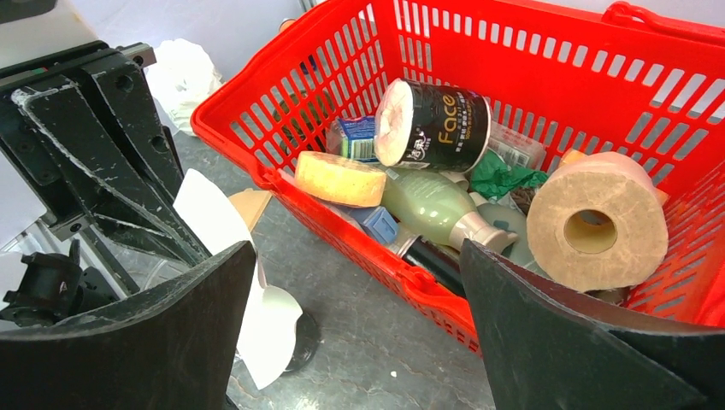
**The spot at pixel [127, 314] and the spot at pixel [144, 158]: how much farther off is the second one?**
11.0 cm

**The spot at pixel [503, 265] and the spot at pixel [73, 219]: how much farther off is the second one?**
9.6 cm

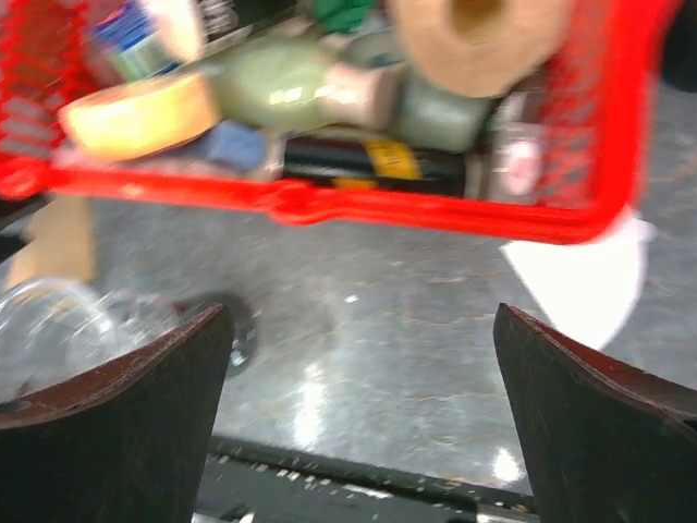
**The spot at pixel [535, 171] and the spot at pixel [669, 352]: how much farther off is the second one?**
8.0 cm

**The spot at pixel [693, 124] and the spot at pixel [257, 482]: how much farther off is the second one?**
7.0 cm

